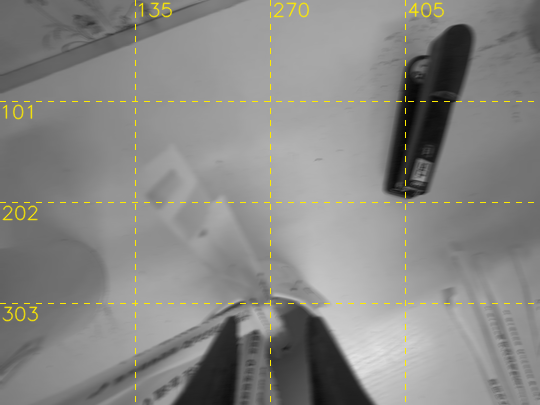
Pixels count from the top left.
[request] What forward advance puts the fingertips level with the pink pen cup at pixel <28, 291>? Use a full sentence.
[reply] The fingertips would come level with the pink pen cup at pixel <28, 291> after a forward move of 2.3 inches.
